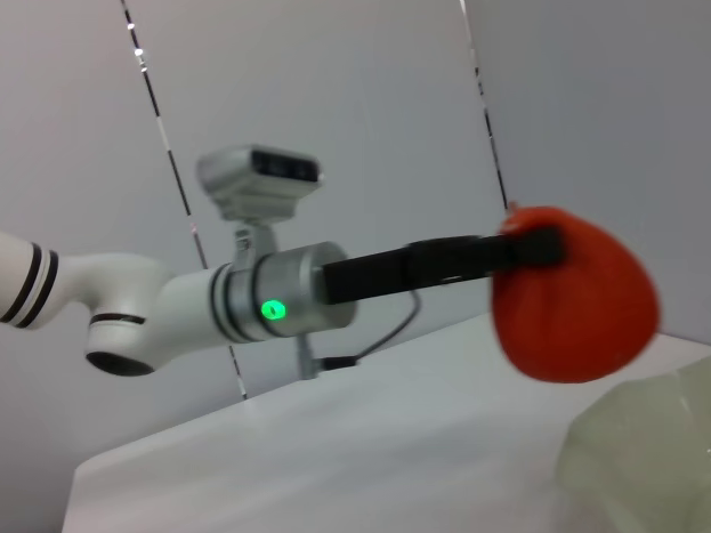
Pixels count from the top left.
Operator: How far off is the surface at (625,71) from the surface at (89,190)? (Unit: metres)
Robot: 0.576 m.
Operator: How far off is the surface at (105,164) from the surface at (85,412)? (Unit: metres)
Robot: 0.288 m.
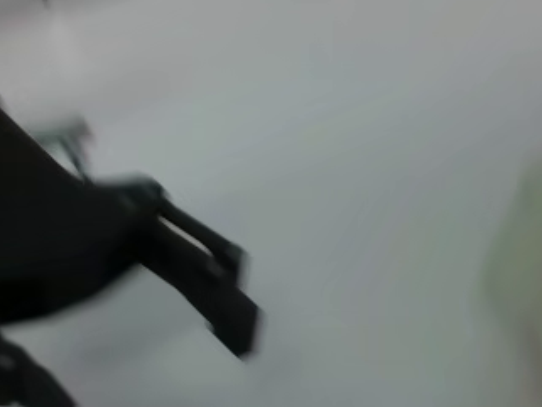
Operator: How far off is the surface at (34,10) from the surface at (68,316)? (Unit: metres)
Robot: 0.389 m.
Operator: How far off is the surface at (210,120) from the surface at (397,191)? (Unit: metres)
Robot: 0.149 m.
